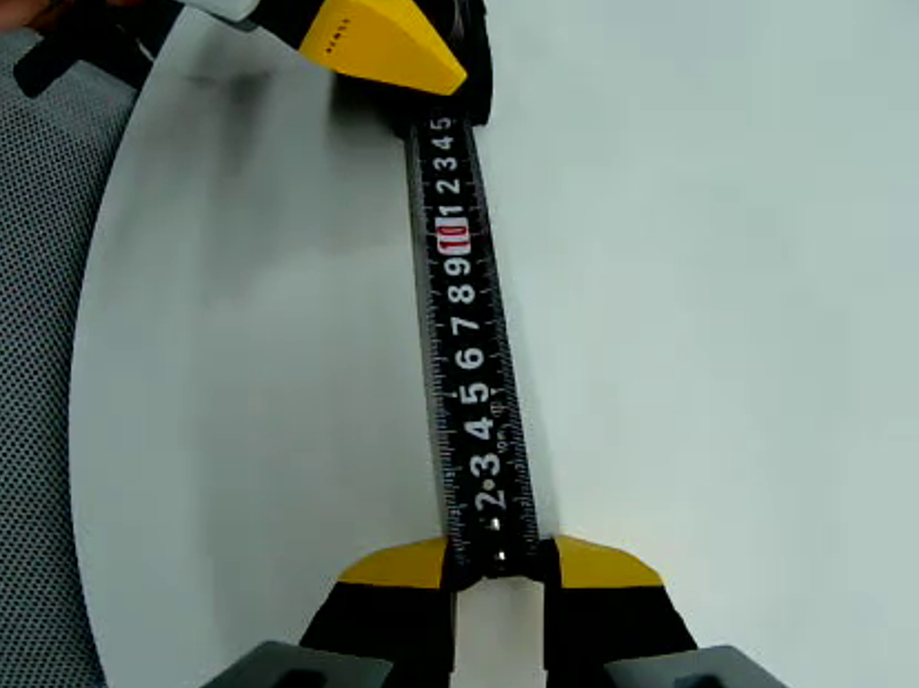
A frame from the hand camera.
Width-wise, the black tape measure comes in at 2.1 cm.
